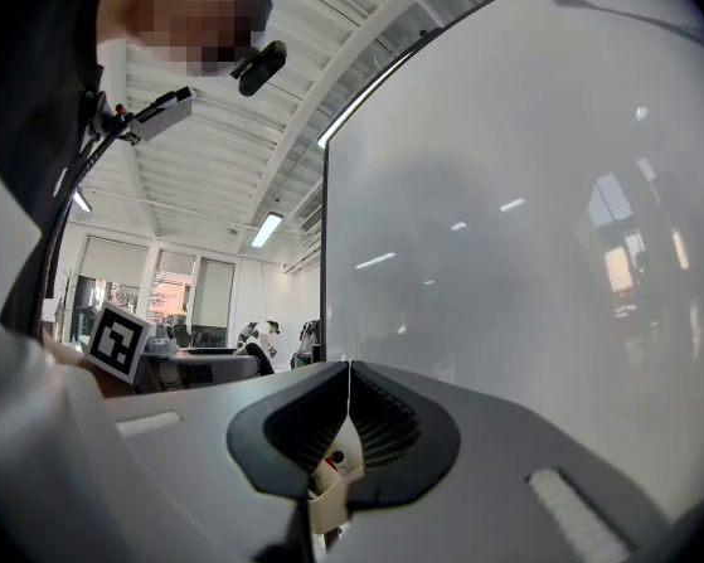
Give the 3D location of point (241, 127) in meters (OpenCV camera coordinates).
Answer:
(-1.057, -1.446, 1.326)

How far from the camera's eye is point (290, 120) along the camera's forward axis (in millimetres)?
1276

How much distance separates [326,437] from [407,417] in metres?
0.050

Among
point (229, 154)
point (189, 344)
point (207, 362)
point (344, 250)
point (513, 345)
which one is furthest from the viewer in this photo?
point (189, 344)

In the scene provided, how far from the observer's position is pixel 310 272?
3.741m

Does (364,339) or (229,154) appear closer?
(364,339)

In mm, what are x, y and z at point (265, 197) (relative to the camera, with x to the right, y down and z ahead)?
(-1202, -1155, 2337)

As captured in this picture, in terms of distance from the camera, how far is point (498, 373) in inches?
5.54

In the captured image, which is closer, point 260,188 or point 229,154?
point 229,154

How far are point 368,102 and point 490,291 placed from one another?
19.43 inches

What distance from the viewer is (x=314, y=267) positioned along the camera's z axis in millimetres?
3662

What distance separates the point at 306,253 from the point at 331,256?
322.8cm

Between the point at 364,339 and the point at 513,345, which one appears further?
the point at 364,339

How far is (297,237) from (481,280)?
11.922ft

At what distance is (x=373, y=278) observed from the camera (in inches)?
11.09

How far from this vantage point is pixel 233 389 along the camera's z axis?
0.066 metres

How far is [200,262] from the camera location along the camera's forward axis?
343.3 cm

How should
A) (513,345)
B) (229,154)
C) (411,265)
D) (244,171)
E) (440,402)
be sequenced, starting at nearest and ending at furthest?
1. (440,402)
2. (513,345)
3. (411,265)
4. (229,154)
5. (244,171)

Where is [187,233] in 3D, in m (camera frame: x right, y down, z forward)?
(-3.269, -0.904, 2.982)

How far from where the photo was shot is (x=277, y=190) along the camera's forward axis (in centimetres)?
224.2

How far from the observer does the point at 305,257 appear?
356.2cm

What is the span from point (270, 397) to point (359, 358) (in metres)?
0.233

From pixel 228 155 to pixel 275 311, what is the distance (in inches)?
129.13
